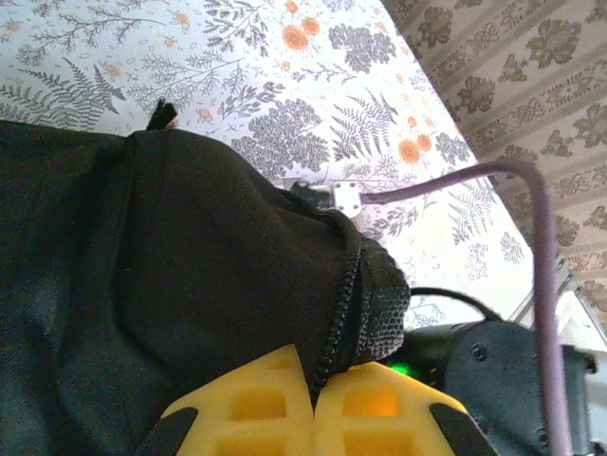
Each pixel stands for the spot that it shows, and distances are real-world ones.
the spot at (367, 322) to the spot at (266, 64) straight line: 494 millimeters.
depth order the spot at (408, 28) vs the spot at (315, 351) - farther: The spot at (408, 28).
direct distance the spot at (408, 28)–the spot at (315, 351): 759 millimeters.
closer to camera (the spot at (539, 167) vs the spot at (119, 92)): The spot at (119, 92).
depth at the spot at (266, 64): 499 millimeters.
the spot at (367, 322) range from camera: 73 millimeters.
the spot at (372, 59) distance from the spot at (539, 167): 339 millimeters.
